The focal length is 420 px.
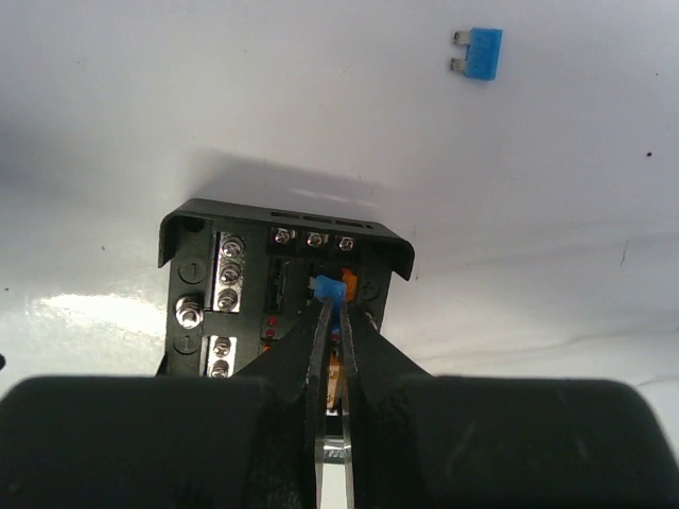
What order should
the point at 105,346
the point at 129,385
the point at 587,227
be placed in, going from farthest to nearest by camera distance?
the point at 587,227
the point at 105,346
the point at 129,385

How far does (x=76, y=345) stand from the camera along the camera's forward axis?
0.567 ft

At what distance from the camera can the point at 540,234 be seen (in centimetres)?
19.5

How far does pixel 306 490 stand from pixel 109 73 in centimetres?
15.3

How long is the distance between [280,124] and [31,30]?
3.50 inches

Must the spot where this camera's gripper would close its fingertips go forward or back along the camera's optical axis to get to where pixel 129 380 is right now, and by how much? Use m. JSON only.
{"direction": "back", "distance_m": 0.115}

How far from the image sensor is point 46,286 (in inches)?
6.49

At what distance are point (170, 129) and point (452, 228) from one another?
0.123m

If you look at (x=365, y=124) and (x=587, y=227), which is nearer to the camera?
(x=365, y=124)

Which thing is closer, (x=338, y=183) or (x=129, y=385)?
(x=129, y=385)

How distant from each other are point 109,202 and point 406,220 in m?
0.120

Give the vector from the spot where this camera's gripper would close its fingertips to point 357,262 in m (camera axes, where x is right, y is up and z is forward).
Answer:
(0.011, 0.016, 0.007)

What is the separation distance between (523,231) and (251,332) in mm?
130

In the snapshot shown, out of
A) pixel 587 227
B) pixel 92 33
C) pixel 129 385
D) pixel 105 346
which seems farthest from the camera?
pixel 587 227

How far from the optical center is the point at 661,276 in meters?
0.214

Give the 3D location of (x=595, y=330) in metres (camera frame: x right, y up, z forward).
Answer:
(0.132, -0.038, 0.216)

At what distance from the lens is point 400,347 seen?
199 millimetres

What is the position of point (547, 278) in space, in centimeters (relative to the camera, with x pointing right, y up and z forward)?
(10.0, -1.0, 20.3)

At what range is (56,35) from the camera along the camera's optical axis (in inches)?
5.63

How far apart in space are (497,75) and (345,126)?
2.65 inches

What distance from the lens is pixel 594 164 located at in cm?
19.0

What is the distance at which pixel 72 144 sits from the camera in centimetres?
15.3

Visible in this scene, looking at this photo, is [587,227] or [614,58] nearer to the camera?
[614,58]

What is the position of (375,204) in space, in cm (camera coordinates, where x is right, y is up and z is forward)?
(1.4, 2.3, 17.8)

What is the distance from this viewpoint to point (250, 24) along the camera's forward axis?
152 mm

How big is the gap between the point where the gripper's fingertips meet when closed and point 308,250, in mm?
22

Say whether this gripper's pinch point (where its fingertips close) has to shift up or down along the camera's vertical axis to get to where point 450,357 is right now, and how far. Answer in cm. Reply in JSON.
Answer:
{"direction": "down", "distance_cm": 3.2}
